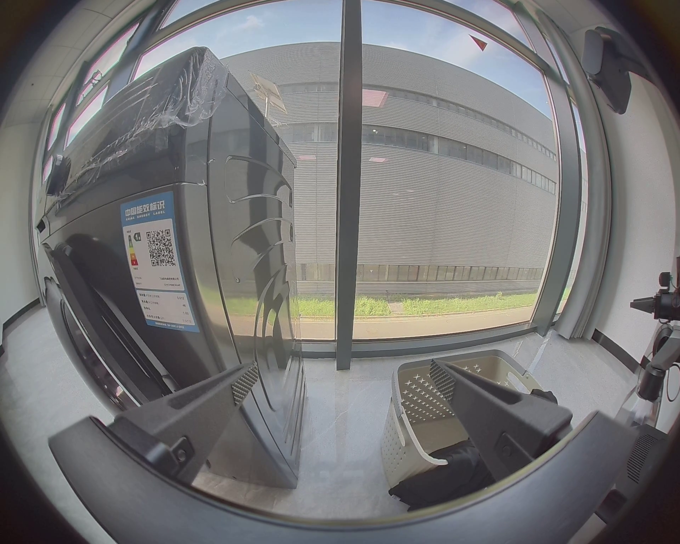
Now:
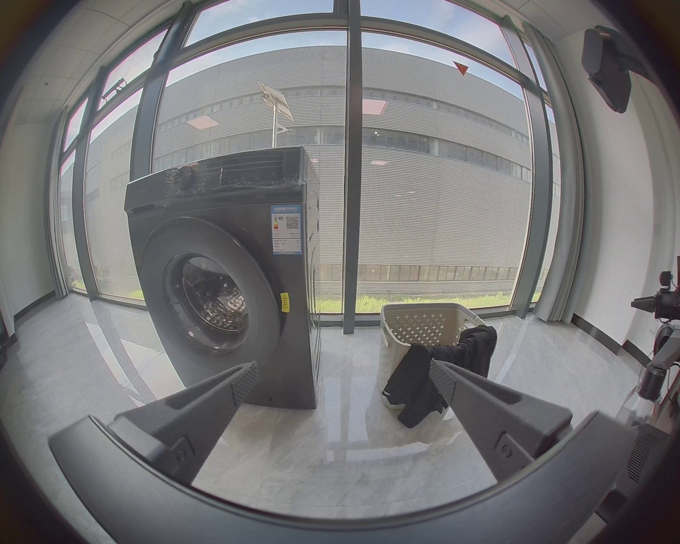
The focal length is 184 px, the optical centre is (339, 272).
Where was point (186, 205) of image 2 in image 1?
out of view
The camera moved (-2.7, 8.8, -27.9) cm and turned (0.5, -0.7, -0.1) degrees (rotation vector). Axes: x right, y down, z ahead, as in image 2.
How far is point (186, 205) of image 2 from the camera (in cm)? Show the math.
Same point in image 1: out of view, so can't triangulate
Depth: about 34.7 cm
